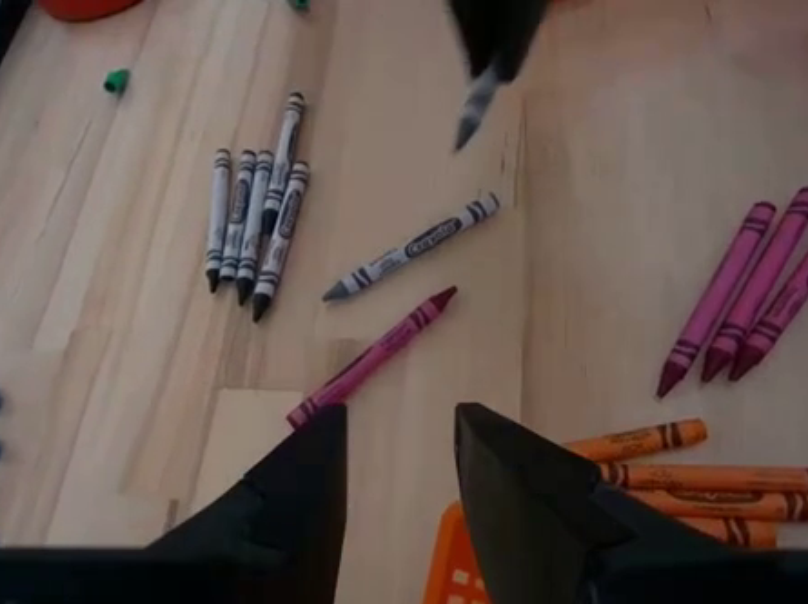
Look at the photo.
Query: Would sliding the grey crayon at pixel (482, 209) rightward in the image start closing the horizontal gap to the magenta crayon at pixel (756, 225)?
Result: yes
Query: Would a coin placed midway between the magenta crayon at pixel (756, 225) and the grey crayon at pixel (482, 209) be on the right of the grey crayon at pixel (482, 209) in the photo?
Result: yes
